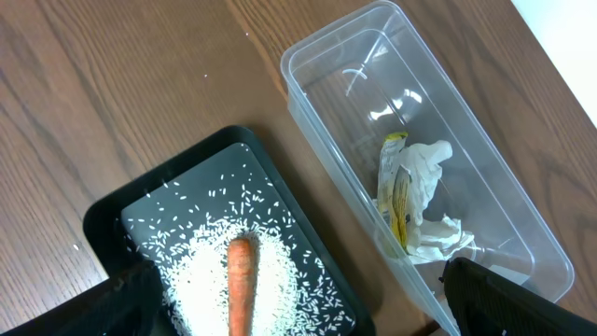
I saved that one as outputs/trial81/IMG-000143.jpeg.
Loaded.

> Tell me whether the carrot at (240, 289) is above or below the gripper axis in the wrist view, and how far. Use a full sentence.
The up/down move of the end effector in its own frame that lines it up with the carrot at (240, 289) is 7.0 inches down.
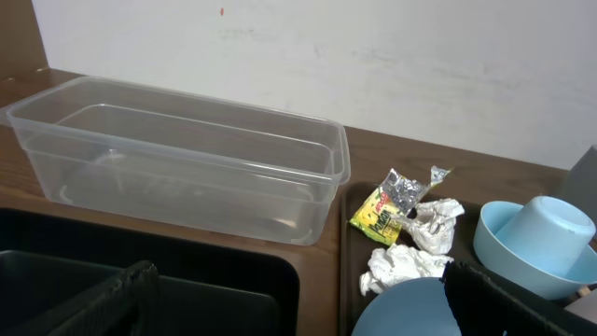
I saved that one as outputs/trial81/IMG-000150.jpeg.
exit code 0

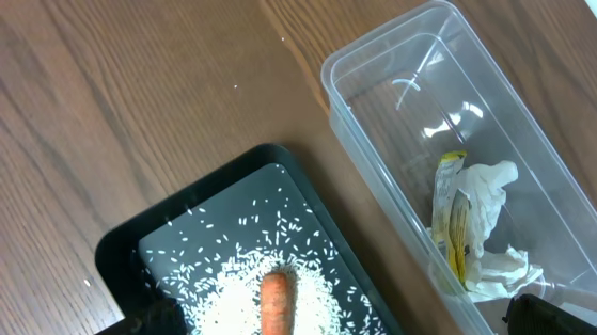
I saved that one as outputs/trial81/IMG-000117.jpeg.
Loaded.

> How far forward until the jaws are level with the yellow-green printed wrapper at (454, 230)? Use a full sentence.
The yellow-green printed wrapper at (454, 230) lies ahead of the gripper tips, along the gripper axis, by 7.2 inches.
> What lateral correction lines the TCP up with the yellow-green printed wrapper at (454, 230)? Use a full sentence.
Relative to the jaws, the side-to-side position of the yellow-green printed wrapper at (454, 230) is 3.8 inches right.
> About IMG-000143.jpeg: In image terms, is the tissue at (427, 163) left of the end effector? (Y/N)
N
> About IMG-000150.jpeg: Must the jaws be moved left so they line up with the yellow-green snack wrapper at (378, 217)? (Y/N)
N
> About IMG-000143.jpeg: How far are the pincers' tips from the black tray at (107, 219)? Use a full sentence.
The Euclidean distance from the gripper fingertips to the black tray at (107, 219) is 11.7 inches.
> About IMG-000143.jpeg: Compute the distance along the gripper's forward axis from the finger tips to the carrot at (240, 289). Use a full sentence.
The remaining forward travel before the fingers are even with the carrot at (240, 289) is 6.1 inches.
